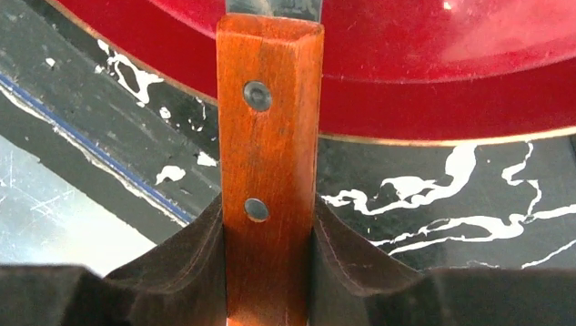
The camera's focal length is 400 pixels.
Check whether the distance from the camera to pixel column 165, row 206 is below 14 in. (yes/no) Yes
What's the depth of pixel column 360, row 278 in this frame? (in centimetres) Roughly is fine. Maybe 7 cm.
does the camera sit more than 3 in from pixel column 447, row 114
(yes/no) Yes
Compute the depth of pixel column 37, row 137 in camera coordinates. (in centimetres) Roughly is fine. About 25 cm.
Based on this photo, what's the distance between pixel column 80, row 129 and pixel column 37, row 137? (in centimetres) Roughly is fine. Estimated: 4 cm.
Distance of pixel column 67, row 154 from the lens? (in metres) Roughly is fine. About 0.25 m from the camera.
